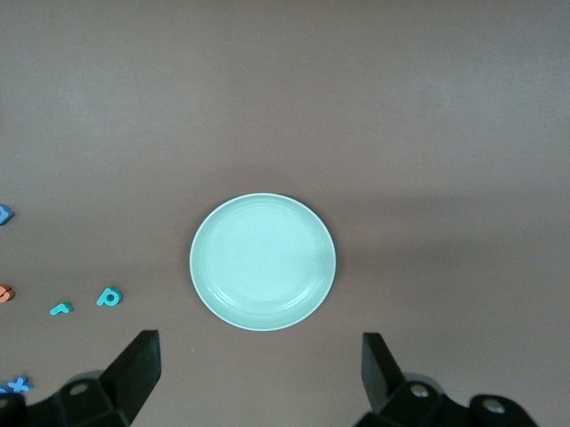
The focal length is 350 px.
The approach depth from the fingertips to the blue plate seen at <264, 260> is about 0.328 meters.
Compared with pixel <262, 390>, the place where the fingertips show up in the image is higher.
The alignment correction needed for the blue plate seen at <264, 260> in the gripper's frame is 0.019 meters to the left and 0.044 meters down.
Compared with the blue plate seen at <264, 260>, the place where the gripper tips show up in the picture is lower.
